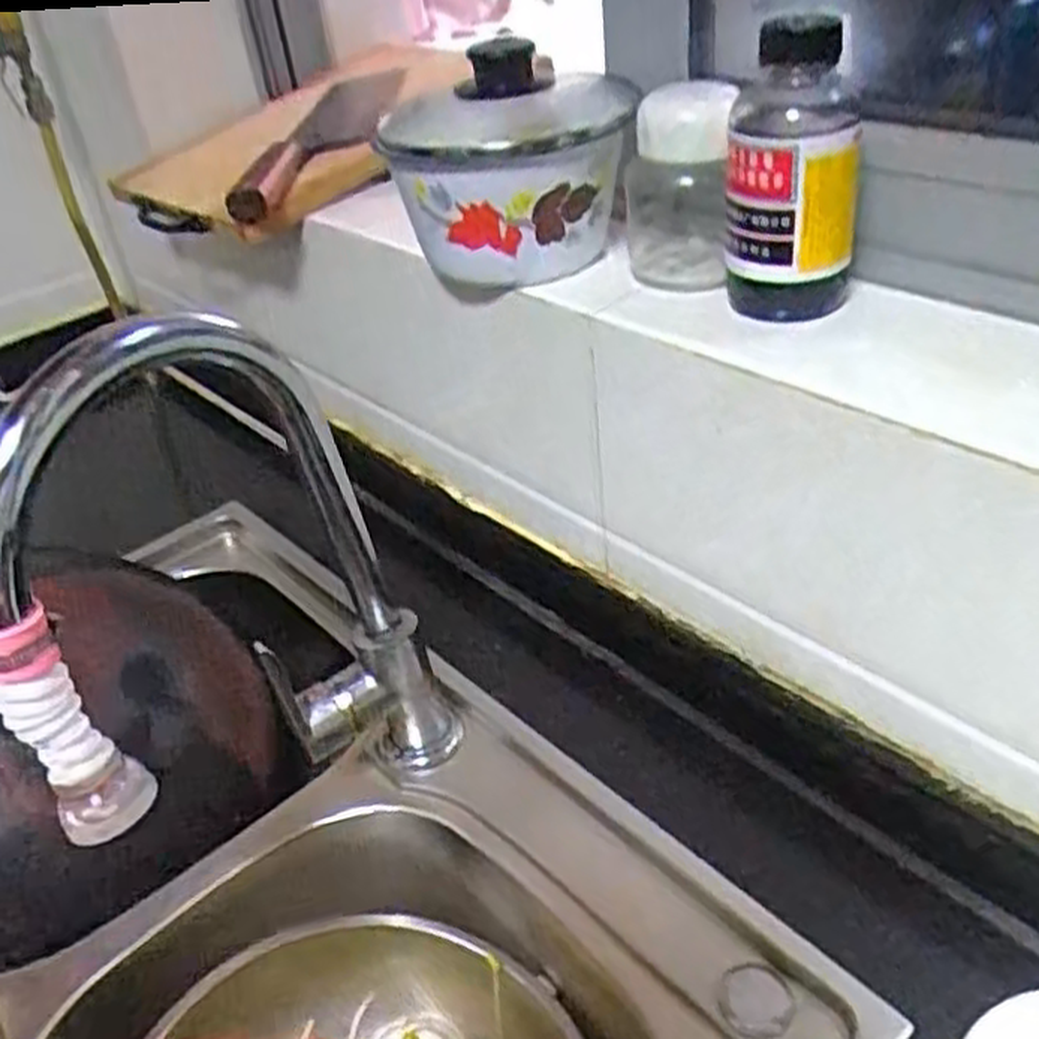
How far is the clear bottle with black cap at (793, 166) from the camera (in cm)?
48.9
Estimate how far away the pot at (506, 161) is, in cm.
59.7
